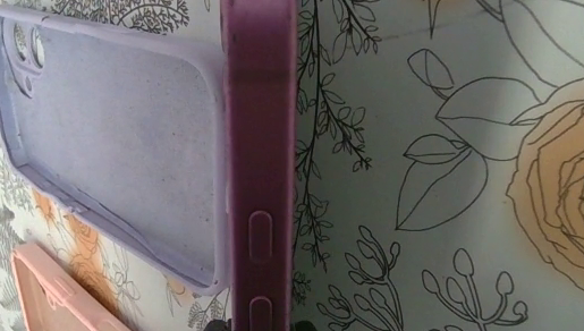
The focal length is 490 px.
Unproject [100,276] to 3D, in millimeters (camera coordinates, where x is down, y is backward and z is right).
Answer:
(51, -219, -89)

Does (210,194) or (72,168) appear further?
(72,168)

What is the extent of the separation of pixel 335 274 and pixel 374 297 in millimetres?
12

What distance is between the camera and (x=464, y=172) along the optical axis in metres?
0.098

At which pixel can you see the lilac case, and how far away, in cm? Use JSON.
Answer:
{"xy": [111, 147], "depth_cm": 18.0}

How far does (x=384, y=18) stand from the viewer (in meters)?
0.100

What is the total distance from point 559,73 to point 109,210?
166 millimetres

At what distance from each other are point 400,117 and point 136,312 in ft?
0.505

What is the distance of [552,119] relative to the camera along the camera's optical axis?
8.6 centimetres

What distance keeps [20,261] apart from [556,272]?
0.264 meters

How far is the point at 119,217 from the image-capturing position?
0.191m

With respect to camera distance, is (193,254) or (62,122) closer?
(193,254)

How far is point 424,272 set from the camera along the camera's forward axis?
4.34 inches

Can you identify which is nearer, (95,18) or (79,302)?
(95,18)

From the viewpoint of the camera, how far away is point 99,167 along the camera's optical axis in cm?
19.0

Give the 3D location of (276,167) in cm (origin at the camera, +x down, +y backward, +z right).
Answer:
(0.0, -6.1, -0.2)

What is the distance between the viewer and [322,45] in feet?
0.362

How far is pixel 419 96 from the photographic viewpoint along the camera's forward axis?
0.327 feet
